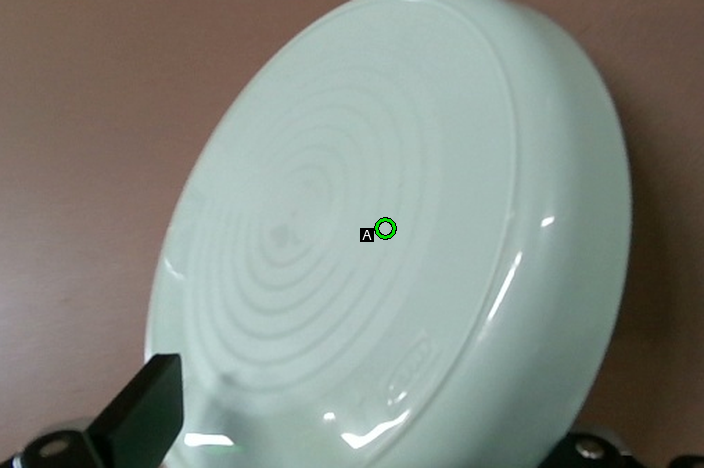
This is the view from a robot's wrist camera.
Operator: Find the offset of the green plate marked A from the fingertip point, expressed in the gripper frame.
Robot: Right by 1.3 cm, then up by 4.9 cm, then back by 2.5 cm.
